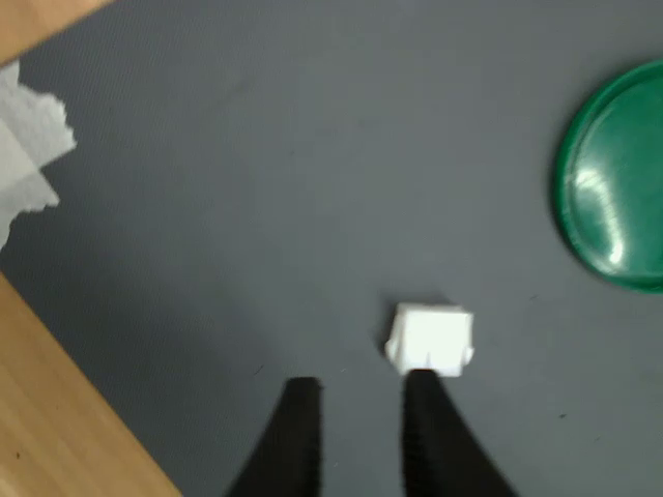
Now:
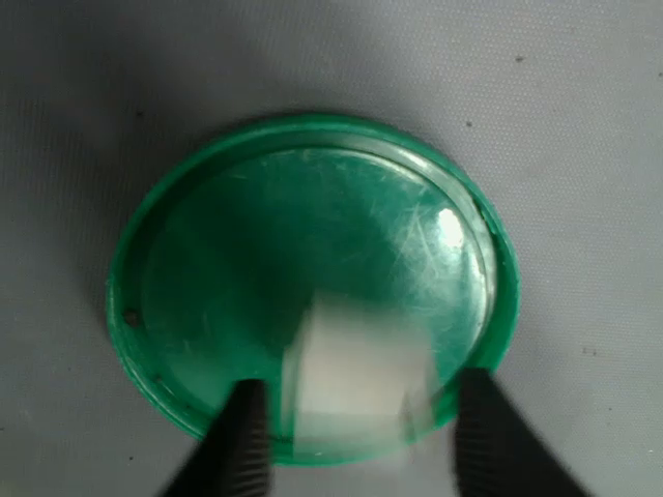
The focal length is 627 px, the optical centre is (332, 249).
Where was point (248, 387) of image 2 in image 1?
on the gripper
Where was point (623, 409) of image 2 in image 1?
out of view
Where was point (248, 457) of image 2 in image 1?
on the gripper
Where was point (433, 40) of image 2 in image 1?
out of view
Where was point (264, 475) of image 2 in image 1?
on the gripper
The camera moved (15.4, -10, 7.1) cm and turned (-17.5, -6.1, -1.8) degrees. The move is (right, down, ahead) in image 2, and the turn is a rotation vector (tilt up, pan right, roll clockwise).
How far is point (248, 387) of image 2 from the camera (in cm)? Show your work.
Same point in image 1: it moves with the camera, so can't triangulate
Depth ≈ 10.7 cm
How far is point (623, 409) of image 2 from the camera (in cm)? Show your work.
Same point in image 1: out of view, so can't triangulate
Depth ≈ 16.4 cm
